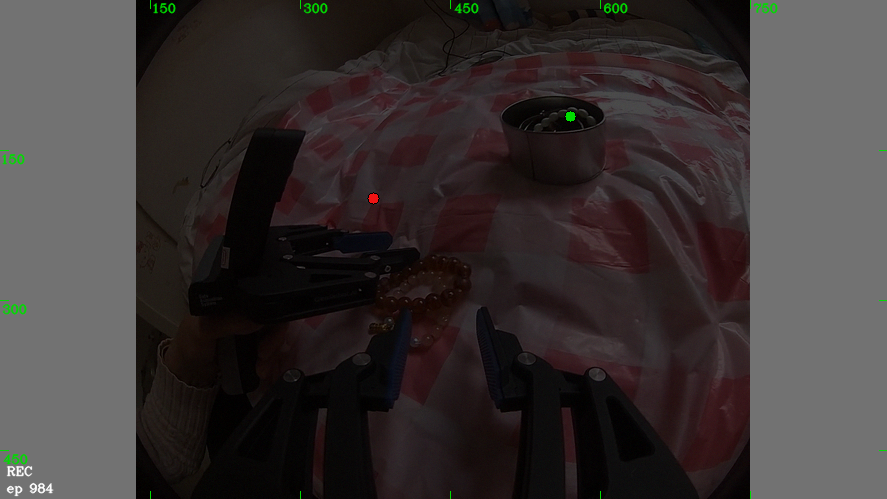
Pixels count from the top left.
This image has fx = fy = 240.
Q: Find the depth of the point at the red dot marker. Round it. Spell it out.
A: Twenty-eight centimetres.
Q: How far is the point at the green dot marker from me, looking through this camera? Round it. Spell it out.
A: Seventeen centimetres.
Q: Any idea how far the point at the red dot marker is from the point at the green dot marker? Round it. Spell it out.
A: Twenty-four centimetres.
